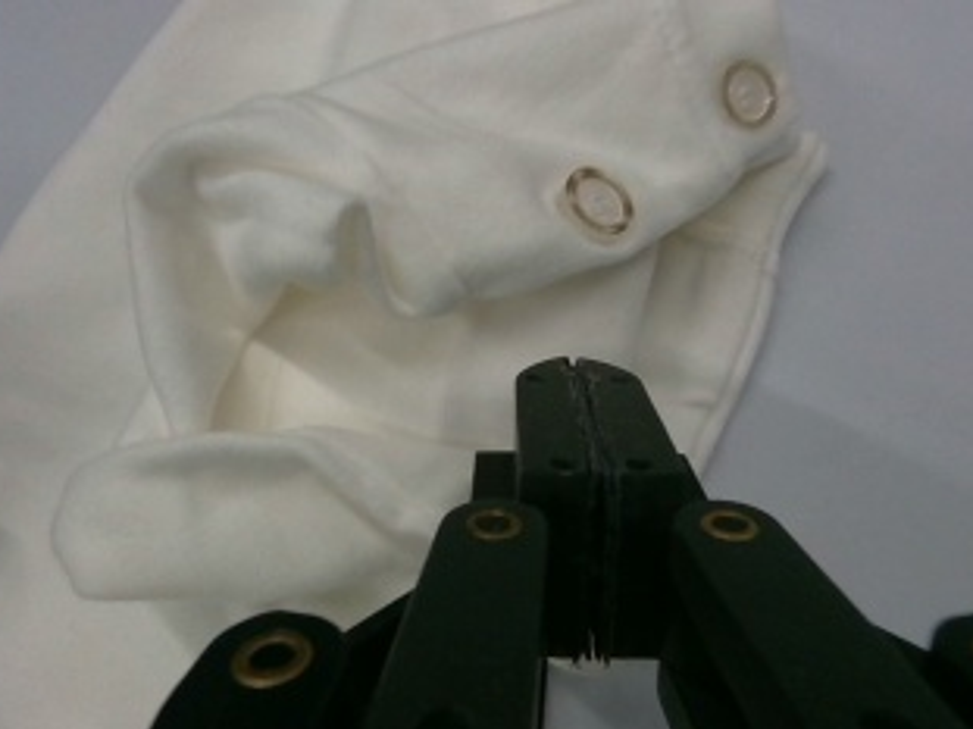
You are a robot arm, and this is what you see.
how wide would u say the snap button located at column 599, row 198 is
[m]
0.013 m
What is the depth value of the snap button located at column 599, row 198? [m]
0.116 m
